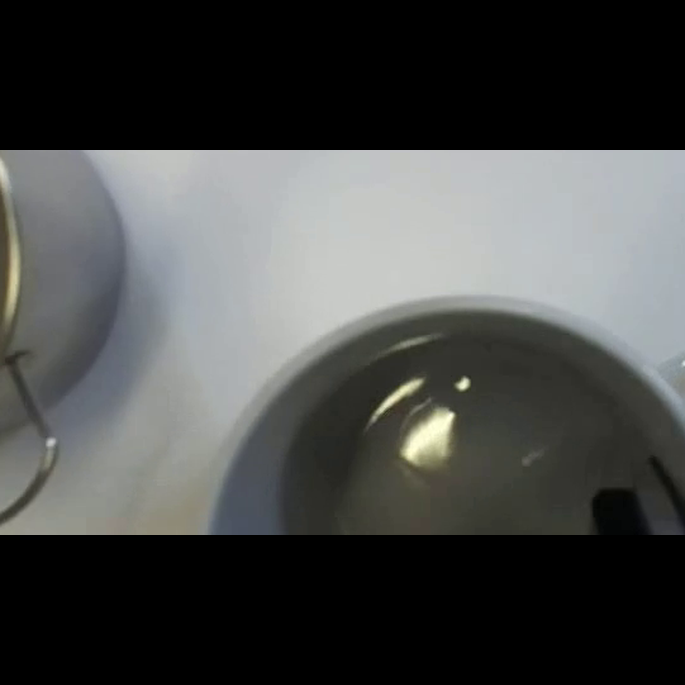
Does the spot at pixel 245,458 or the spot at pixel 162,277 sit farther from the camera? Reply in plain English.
The farther one is the spot at pixel 162,277.
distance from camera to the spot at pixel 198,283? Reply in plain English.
I'd say 26.0 centimeters.
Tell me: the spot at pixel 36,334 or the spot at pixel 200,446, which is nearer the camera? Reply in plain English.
It looks like the spot at pixel 36,334 is nearer.
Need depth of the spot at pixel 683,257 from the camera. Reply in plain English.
Looks like 23.5 centimeters.
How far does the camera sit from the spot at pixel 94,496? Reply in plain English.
26.8 centimeters from the camera.
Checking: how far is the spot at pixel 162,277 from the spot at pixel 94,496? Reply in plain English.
6.3 centimeters
